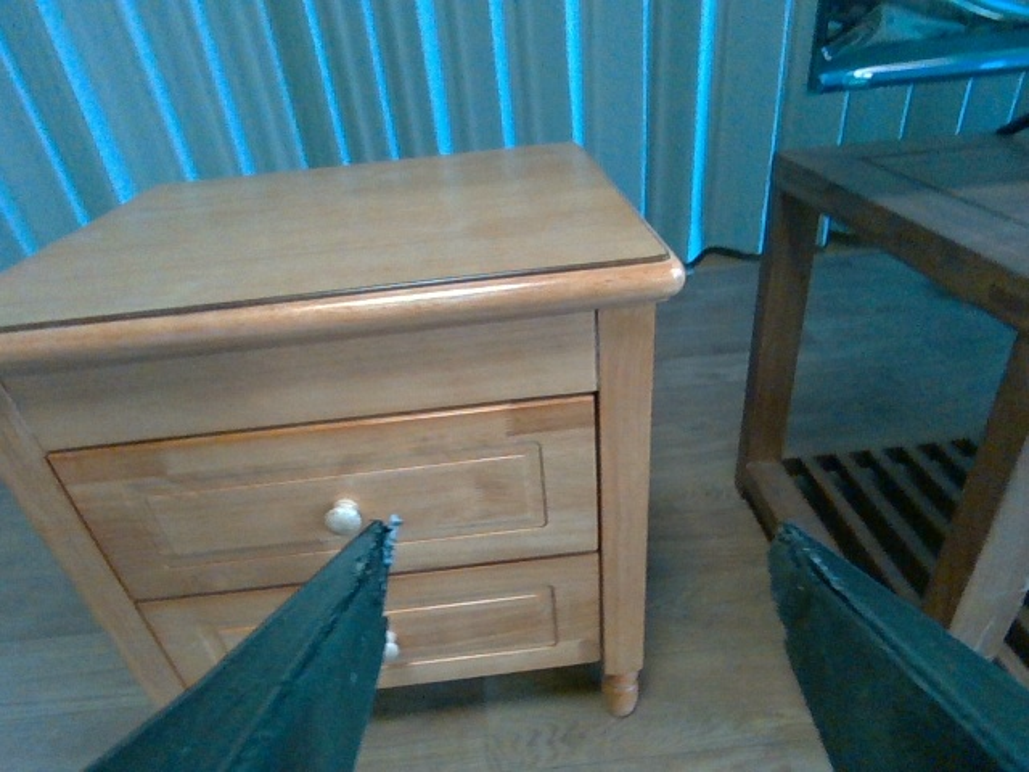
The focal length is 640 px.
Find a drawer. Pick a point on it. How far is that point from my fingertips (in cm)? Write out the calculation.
Where the fingertips would meet: pixel (566, 537), depth ≈ 10.0 cm
Drawer: pixel (219, 513), depth ≈ 46.1 cm
Ahead = object depth − fingertip depth = 46.1 − 10.0 = 36.1 cm
Right of the fingertips ≈ -22.3 cm
Down from the fingertips ≈ 6.4 cm
Straight-line distance = √(ahead² + right² + down²) = √(36.1² + (-22.3)² + 6.4²) = 42.9 cm
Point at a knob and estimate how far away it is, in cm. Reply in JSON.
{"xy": [344, 515], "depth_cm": 44.8}
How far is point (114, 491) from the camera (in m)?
0.444
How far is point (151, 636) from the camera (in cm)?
52.5
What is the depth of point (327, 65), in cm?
129.7
